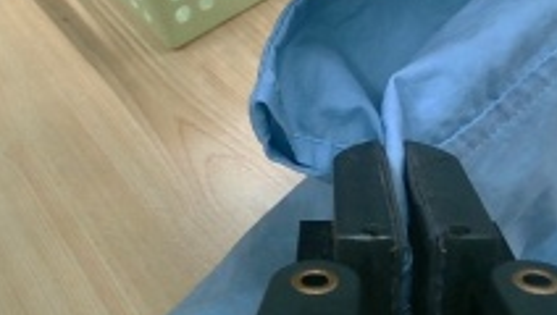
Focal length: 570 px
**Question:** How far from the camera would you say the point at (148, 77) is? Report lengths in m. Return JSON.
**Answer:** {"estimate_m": 0.319}

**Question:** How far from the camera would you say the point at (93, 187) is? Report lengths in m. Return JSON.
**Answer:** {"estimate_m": 0.281}

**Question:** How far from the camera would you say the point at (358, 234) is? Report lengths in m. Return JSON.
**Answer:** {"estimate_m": 0.078}

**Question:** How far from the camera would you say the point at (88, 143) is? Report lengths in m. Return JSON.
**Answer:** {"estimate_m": 0.298}

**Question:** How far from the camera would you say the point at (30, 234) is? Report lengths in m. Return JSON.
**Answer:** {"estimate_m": 0.271}

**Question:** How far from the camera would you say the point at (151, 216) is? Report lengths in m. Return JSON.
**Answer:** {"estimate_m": 0.268}

